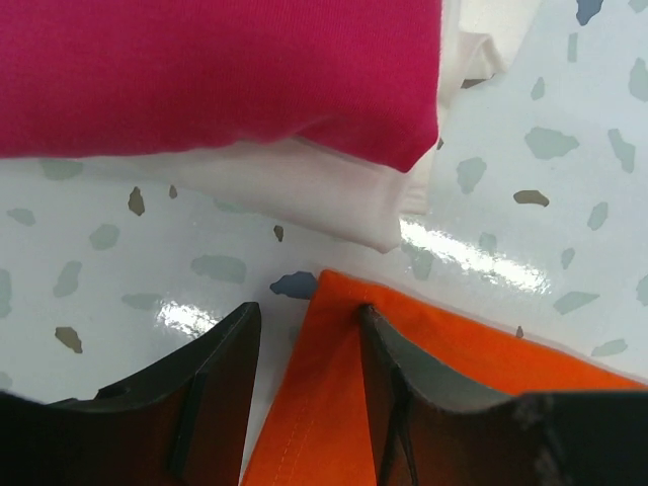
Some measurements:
Taking 0.047 meters as the threshold, is point (x=232, y=370) beyond it from the camera? Reply YES or NO. YES
Nearer to camera: point (x=314, y=135), or point (x=274, y=70)? Answer in a sentence. Point (x=314, y=135) and point (x=274, y=70) differ in depth, and the closer of them is point (x=274, y=70).
From the viewpoint of this shot, is point (x=528, y=151) under 0.3 meters away? Reply YES or NO. YES
What depth does the camera see point (x=152, y=199) at (m)? Answer in a sentence. In this image, the depth of point (x=152, y=199) is roughly 0.147 meters.
How far from the camera would you say point (x=375, y=144) is (m)? Tell me briefly. The distance from the camera to point (x=375, y=144) is 0.099 meters.
Tell me the distance from the camera to point (x=268, y=285). Answer in m. Tell me briefly. The camera sees point (x=268, y=285) at a depth of 0.152 meters.
what's the real distance point (x=232, y=370) to point (x=314, y=135)
Answer in m. Answer in a sentence. Point (x=314, y=135) lies at a distance from point (x=232, y=370) of about 0.065 meters.
